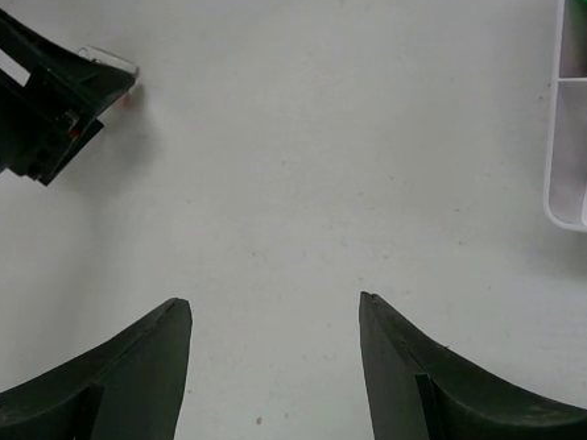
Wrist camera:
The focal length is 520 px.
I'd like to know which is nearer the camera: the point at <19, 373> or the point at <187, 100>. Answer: point at <187, 100>
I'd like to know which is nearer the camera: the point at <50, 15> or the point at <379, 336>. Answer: point at <379, 336>
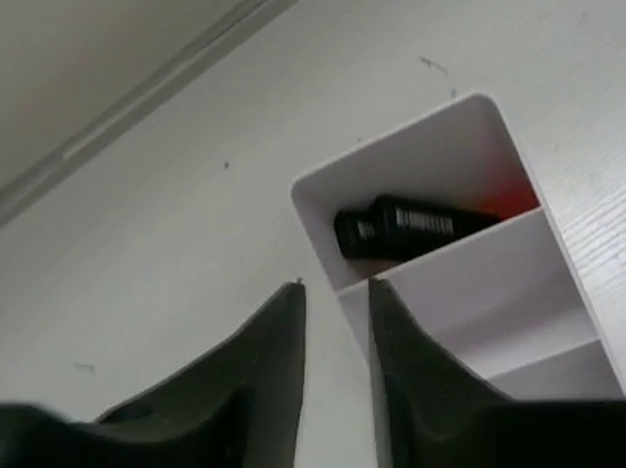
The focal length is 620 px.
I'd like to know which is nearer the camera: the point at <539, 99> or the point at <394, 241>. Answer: point at <394, 241>
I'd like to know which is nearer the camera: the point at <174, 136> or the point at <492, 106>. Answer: point at <492, 106>
